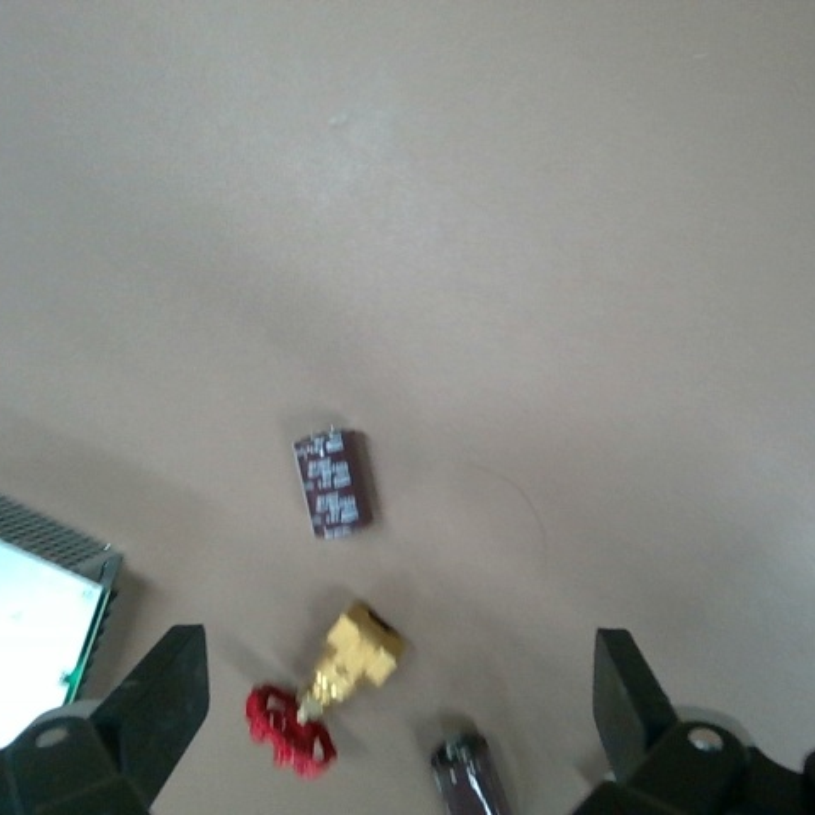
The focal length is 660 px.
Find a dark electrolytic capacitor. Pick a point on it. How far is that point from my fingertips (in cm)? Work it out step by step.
Where the fingertips would meet: pixel (400, 663), depth ≈ 16.4 cm
Dark electrolytic capacitor: pixel (467, 781), depth ≈ 31.0 cm
Forward = object depth - fingertip depth = 31.0 - 16.4 = 14.6 cm
Right of the fingertips ≈ 2.3 cm
Down from the fingertips ≈ 11.2 cm
Total distance = √(forward² + right² + down²) = √(14.6² + 2.3² + 11.2²) = 18.5 cm
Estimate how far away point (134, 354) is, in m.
0.333
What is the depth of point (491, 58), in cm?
30.1
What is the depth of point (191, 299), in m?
0.327
